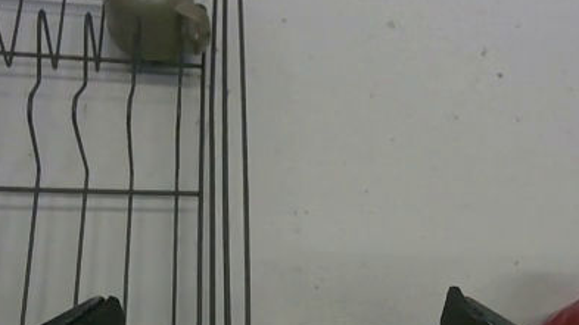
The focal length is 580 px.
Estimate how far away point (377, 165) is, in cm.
45.5
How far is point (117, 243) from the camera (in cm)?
39.2
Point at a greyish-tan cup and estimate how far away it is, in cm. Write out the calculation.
Position in the image: (156, 22)
Edges: (106, 10), (193, 2)
Span in pixels = √((193 − 106)² + (10 − 2)²) = 87 px
True span ≈ 5.9 cm
Distance = focal length × true span ÷ span in pixels = 580 × 5.9 ÷ 87 = 39.3 cm
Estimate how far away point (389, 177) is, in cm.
45.3
